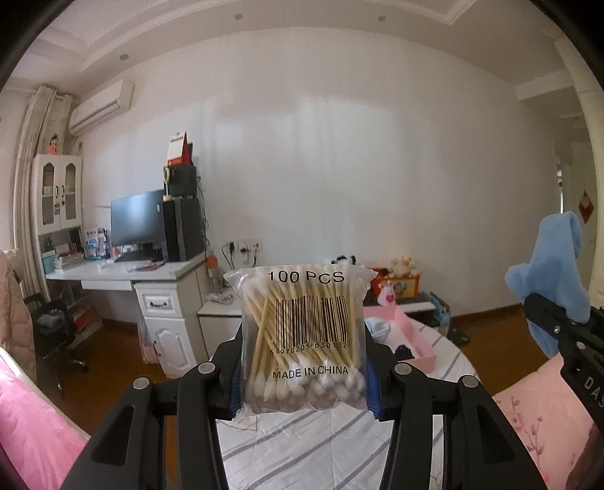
Checking: how far is the striped sheet at (302,444) from my camera right now?
(1) 28.4 centimetres (2) 8.5 centimetres (3) 15.5 centimetres (4) 4.6 centimetres
Answer:
1
If I'm looking through this camera, how far away is the white desk at (125,274)?
(1) 196.6 centimetres (2) 139.4 centimetres
Answer:
2
Which is farther away in this picture, point (139,240) or the pink box at (411,332)?
(1) the pink box at (411,332) (2) point (139,240)
Answer:
2
What is the depth separation between point (343,359) and point (168,137), the farther of the two?
(1) 624.2 centimetres (2) 402.8 centimetres (3) 167.8 centimetres (4) 260.0 centimetres
Answer:
3
distance the striped sheet at (302,444) and point (168,137)
(1) 242.0 centimetres (2) 418.7 centimetres
Answer:
1
how far apart the pink box at (411,332) and the white desk at (125,274)
(1) 175.5 centimetres (2) 332.8 centimetres
Answer:
1
